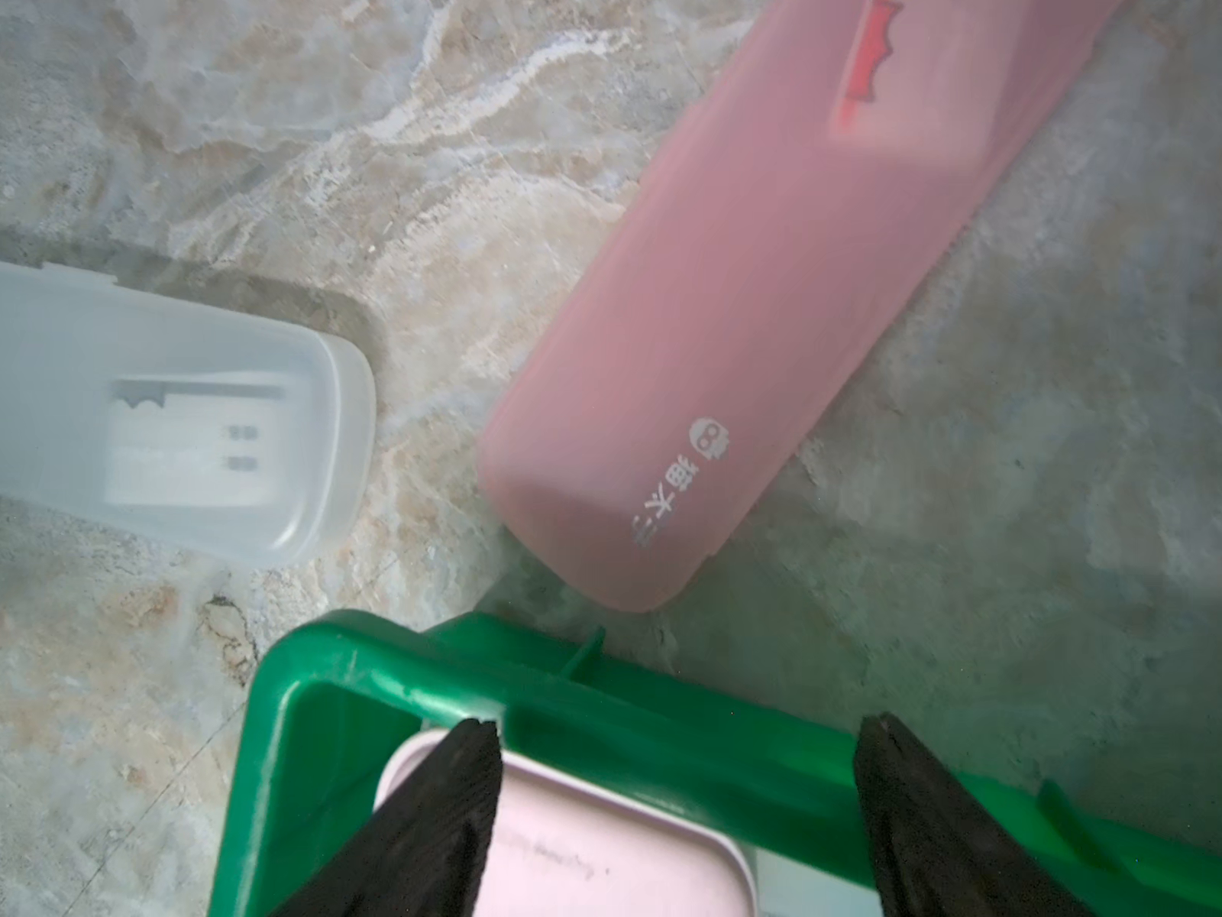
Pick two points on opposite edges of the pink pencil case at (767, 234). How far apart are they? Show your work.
True size ≈ 8.1 cm
Opposite edges: (658, 152), (888, 325)
Apparent size = √((888 - 658)² + (325 - 152)²) = 288 px
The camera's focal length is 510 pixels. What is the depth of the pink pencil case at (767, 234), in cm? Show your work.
Depth = focal length · true size / apparent size = 510 · 8.1 / 288 = 14.3 cm
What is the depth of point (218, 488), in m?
0.170
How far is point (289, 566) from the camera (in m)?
0.173
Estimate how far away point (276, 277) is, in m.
0.170
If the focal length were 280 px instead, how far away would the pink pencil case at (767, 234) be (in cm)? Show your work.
Depth = focal length · true size / apparent size = 280 · 8.1 / 288 = 7.9 cm
